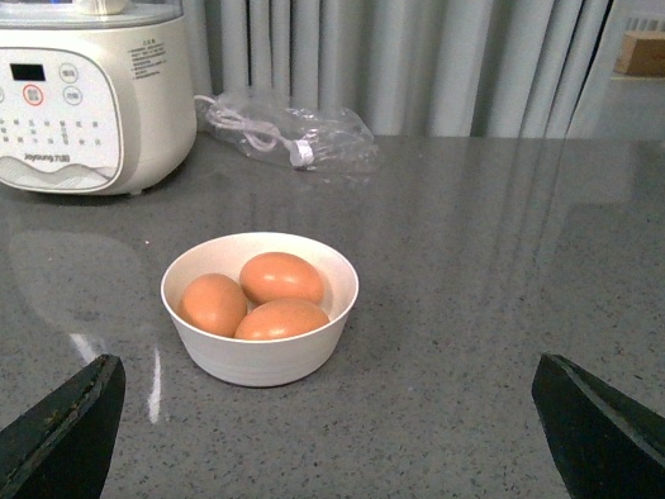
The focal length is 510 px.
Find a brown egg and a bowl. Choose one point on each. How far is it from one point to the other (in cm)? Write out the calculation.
Brown egg: pixel (284, 318), depth ≈ 27.8 cm
Bowl: pixel (286, 360), depth ≈ 27.0 cm
Difference across the image ≈ 2.2 cm
Depth difference = 27.8 - 27.0 = 0.8 cm
Total distance = √(difference across the image² + depth difference²) = √(2.2² + 0.8²) = 2.3 cm
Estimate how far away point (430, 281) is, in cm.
39.0
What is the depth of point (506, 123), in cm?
71.4
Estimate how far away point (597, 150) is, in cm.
65.8
